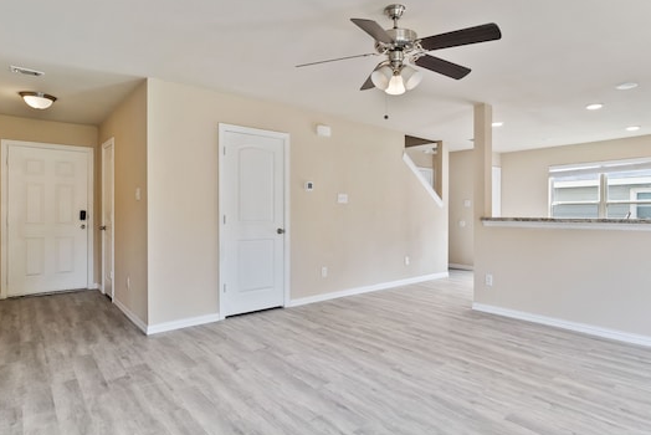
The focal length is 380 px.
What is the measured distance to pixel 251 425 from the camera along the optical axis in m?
2.12

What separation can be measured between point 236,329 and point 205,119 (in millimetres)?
2217

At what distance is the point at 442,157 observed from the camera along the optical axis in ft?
22.7

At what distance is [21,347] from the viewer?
11.2 feet

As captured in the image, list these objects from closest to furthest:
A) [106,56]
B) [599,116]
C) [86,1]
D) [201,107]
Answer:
[86,1] → [106,56] → [201,107] → [599,116]

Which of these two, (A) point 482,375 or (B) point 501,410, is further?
(A) point 482,375

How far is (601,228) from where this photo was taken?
3615 millimetres

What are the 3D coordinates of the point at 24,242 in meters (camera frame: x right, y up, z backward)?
(-4.14, -0.36, -5.45)

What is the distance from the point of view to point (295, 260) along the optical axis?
15.9ft

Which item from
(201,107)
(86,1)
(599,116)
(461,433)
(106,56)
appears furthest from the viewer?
(599,116)

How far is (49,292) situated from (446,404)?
5.75 metres

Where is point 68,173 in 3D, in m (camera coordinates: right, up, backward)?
(-3.73, 0.63, -5.77)

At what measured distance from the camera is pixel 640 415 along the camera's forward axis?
2.10 metres

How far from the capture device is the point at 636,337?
334 cm

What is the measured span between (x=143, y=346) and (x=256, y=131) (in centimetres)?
252

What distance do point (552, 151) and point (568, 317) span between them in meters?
4.76

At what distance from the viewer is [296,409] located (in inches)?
90.1

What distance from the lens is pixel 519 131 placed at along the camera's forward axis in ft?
19.9

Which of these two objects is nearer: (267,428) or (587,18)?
(267,428)

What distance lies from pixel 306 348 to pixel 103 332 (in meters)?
2.09

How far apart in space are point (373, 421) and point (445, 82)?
3200 millimetres

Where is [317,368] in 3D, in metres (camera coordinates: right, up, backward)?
(-0.06, -1.16, -2.89)

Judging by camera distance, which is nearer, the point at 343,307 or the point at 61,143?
the point at 343,307
